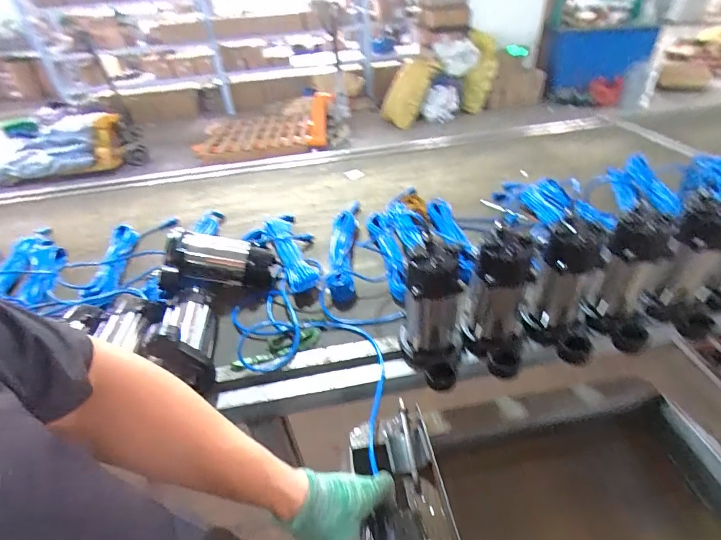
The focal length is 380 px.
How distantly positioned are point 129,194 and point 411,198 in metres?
1.180

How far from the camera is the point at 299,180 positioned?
149.6cm

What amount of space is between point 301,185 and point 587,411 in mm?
1152

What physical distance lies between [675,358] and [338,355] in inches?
53.18

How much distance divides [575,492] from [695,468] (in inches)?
7.47

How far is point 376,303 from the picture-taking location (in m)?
0.923

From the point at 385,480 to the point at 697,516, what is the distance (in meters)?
0.534

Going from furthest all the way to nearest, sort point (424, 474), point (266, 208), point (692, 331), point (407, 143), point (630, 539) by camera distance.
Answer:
point (407, 143)
point (266, 208)
point (692, 331)
point (630, 539)
point (424, 474)

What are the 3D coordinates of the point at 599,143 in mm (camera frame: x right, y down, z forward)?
(913, -484, 1458)

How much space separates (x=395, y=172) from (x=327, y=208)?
1.183ft

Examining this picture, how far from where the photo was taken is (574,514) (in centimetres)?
68.8

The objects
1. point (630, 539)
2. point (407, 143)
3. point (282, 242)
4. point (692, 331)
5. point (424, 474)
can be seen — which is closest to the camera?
point (424, 474)

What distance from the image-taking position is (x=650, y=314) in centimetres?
76.4

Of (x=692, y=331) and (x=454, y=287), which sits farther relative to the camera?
(x=692, y=331)

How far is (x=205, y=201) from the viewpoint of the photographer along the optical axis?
146.1 cm

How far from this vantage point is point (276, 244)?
3.438ft

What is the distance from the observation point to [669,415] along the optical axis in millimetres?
652

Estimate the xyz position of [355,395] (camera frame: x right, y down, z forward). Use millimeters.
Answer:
(-10, 241, 736)

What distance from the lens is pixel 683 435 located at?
64.0 cm

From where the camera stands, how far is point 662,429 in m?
0.658

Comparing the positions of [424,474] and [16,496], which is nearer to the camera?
[16,496]

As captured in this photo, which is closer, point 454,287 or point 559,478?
point 454,287

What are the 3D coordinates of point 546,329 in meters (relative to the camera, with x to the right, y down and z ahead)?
(0.358, 0.114, 0.738)
